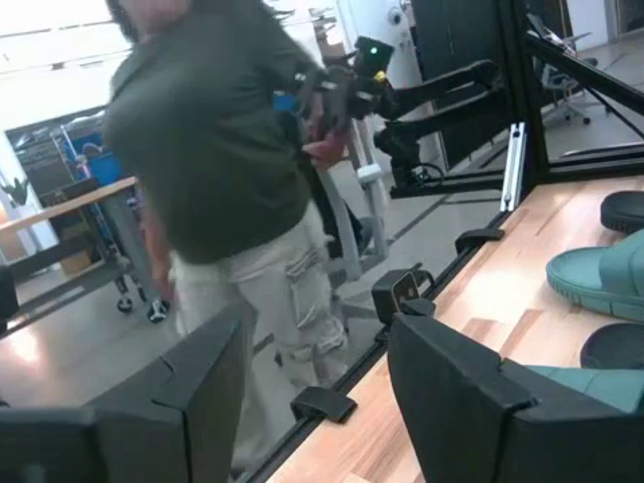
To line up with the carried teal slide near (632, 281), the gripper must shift right.
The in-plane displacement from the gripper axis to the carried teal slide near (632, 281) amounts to 280 mm right and 94 mm down.
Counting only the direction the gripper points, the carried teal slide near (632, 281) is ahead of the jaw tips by 219 mm.
